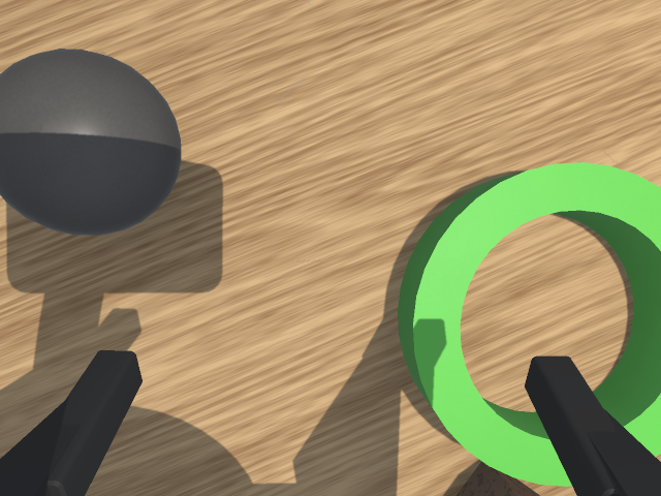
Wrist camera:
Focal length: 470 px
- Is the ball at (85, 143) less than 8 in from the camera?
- yes
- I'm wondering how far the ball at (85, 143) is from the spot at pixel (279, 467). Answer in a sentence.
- It's about 5.1 in.
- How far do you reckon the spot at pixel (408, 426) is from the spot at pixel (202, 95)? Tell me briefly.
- 5.6 in or so.
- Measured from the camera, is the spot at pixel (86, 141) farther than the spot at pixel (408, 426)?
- no
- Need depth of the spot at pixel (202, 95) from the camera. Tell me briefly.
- Somewhere near 6.5 in.
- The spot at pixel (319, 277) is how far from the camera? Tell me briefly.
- About 6.7 in.
